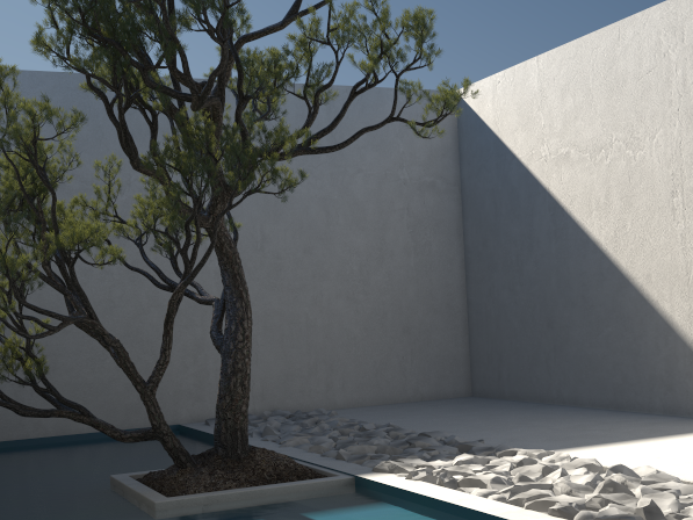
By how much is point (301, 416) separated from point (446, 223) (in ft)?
7.77

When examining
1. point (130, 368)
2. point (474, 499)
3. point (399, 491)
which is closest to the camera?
point (474, 499)

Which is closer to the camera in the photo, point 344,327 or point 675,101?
point 675,101

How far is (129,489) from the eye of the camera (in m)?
5.12

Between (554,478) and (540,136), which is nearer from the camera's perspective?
(554,478)

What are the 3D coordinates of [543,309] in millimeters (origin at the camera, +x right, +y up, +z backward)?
(1574, -395, -8168)

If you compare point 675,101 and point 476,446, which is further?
point 675,101

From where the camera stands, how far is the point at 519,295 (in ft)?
27.8

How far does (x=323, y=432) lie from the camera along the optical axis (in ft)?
22.4

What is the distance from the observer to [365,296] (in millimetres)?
8821

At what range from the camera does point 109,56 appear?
436cm

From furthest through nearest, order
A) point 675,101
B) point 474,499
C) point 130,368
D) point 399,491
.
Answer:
point 675,101 → point 130,368 → point 399,491 → point 474,499

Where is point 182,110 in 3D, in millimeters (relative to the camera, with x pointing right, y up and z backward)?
(-763, 694, -4840)

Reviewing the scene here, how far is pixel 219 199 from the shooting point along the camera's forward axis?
5210mm

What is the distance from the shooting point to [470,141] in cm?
912

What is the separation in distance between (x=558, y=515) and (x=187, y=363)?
480 cm

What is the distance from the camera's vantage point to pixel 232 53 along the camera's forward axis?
15.8 feet

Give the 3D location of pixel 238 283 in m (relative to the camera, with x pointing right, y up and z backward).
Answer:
(-0.56, -0.12, -5.31)

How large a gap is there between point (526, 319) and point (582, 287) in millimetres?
784

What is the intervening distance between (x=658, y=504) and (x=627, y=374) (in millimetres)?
3558

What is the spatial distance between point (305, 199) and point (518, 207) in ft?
5.79

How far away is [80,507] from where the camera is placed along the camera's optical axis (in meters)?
4.82

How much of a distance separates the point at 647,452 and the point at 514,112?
3890 mm
